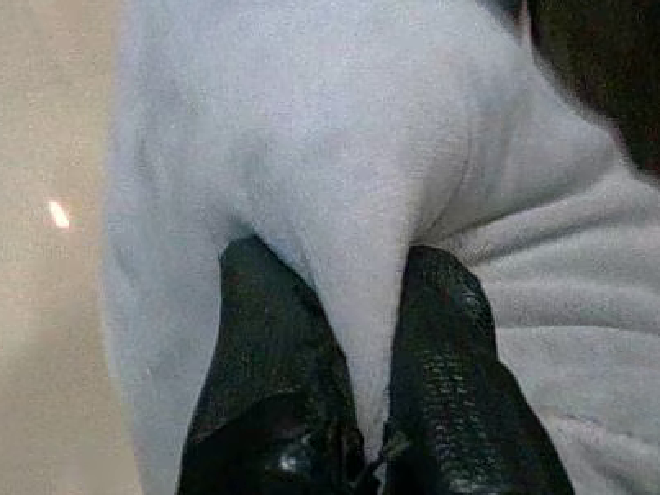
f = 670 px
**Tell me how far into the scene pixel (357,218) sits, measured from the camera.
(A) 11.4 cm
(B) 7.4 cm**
B

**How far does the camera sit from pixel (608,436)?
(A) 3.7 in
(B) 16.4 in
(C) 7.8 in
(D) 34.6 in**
A

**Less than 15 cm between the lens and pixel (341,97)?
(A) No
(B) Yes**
B

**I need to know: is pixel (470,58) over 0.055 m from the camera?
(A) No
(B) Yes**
B

